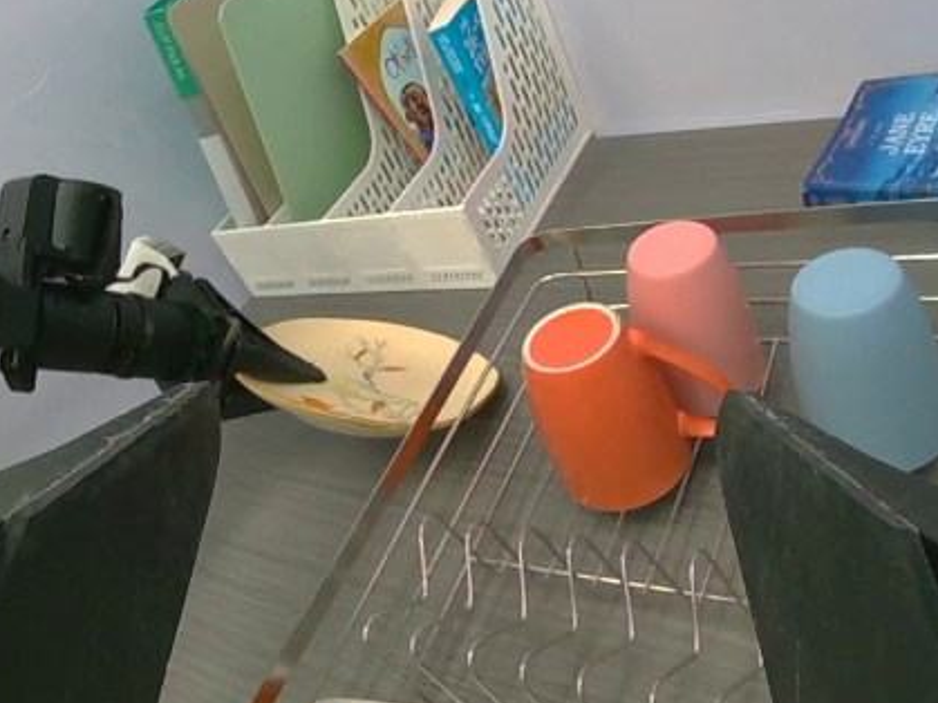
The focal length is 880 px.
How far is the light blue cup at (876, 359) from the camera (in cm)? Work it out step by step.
True span ≈ 6.8 cm
Endpoints: (796, 380), (937, 344)
Span in pixels = √((937 − 796)² + (380 − 344)²) = 146 px
Depth = focal length × true span ÷ span in pixels = 880 × 6.8 ÷ 146 = 41.0 cm
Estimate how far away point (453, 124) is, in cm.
85.7
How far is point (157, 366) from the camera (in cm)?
58.2
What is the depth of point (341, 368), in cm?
68.4
